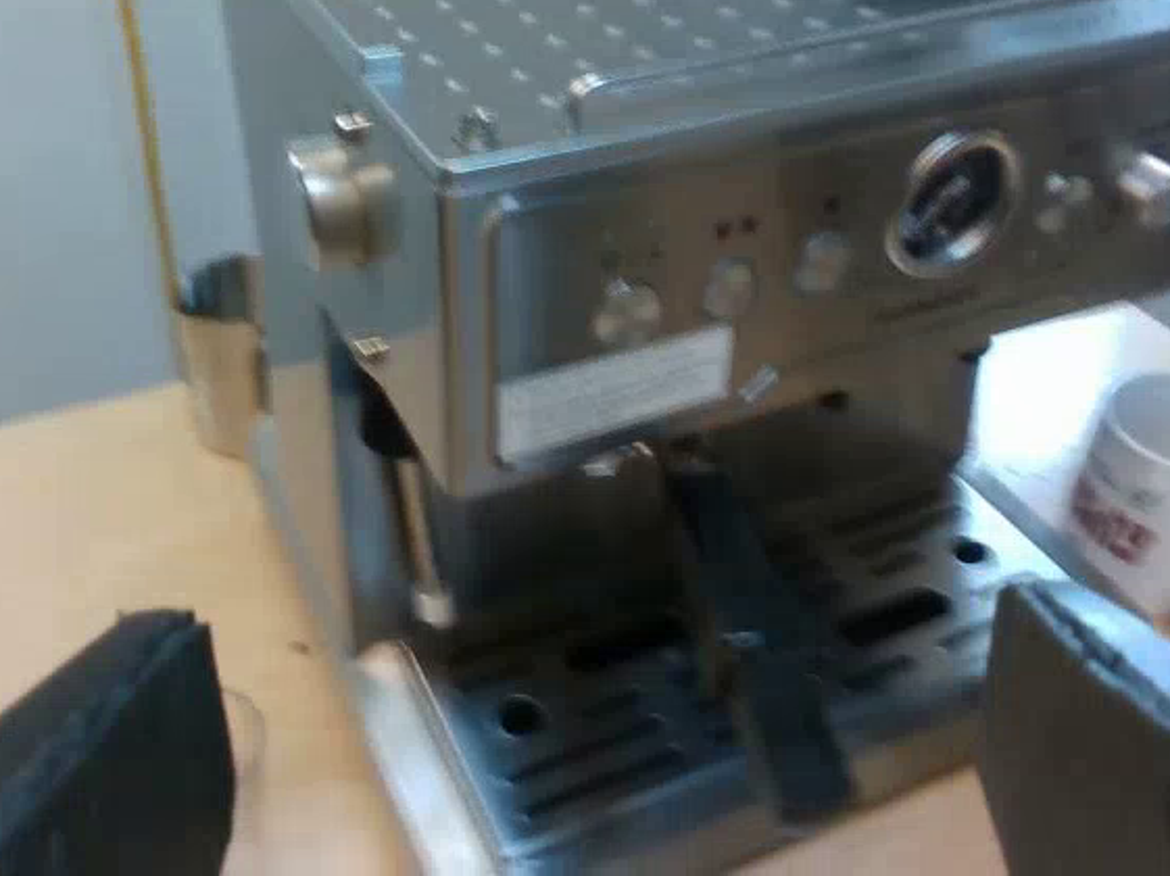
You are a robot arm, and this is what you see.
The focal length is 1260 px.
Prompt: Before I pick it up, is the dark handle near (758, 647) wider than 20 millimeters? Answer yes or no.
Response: Yes.

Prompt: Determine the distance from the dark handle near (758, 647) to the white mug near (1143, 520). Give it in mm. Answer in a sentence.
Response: Taking depth into account, the dark handle near (758, 647) and the white mug near (1143, 520) are 326 millimeters apart.

